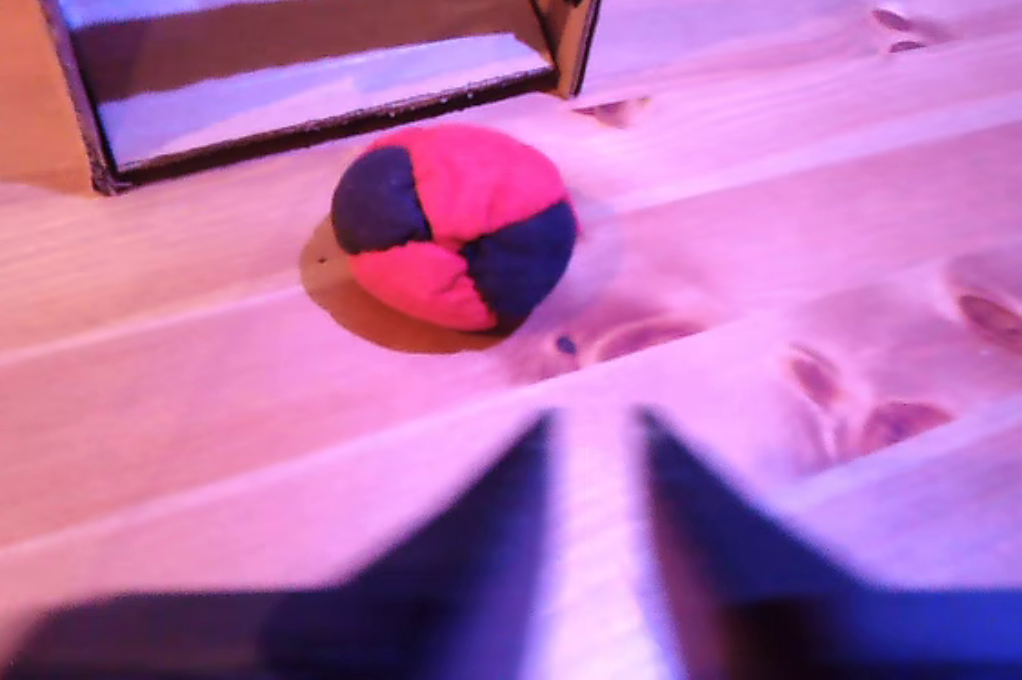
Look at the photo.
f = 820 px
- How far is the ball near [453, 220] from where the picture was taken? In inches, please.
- about 7.4 inches
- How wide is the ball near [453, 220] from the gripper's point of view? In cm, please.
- about 5.9 centimeters
